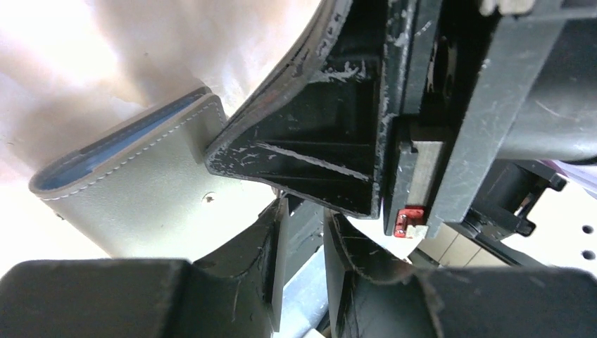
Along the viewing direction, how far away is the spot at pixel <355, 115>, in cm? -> 10.2 cm
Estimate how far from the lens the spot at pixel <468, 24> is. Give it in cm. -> 5.9 cm
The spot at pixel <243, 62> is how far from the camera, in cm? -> 14.9 cm
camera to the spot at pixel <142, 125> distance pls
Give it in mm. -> 123 mm
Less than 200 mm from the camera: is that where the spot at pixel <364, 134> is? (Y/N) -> Y
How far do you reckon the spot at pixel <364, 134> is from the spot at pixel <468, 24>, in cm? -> 5.2 cm
